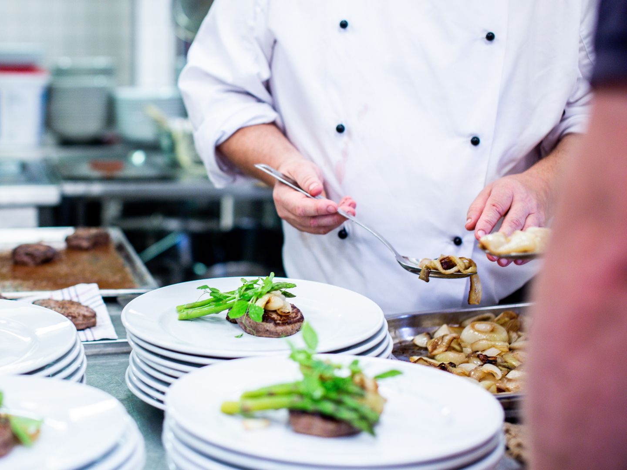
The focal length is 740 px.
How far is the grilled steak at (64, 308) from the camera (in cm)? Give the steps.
Edges: (33, 302), (95, 324)
Actual size: about 13.4 cm
Apparent size = sqrt((95 - 33)^2 + (324 - 302)^2) = 66 px
Depth = focal length * actual size / apparent size = 740 * 13.4 / 66 = 150.2 cm
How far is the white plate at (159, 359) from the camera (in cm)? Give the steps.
Edges: (129, 341), (203, 366)
Actual size: about 11.3 cm
Apparent size = sqrt((203 - 129)^2 + (366 - 341)^2) = 78 px
Depth = focal length * actual size / apparent size = 740 * 11.3 / 78 = 107.2 cm
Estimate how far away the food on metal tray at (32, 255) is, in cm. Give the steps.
Edges: (11, 255), (57, 253)
Actual size: about 13.4 cm
Apparent size = sqrt((57 - 11)^2 + (255 - 253)^2) = 46 px
Depth = focal length * actual size / apparent size = 740 * 13.4 / 46 = 215.6 cm
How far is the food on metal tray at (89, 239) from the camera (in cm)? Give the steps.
Edges: (65, 238), (109, 238)
Actual size: about 14.1 cm
Apparent size = 109 - 65 = 44 px
Depth = focal length * actual size / apparent size = 740 * 14.1 / 44 = 237.1 cm
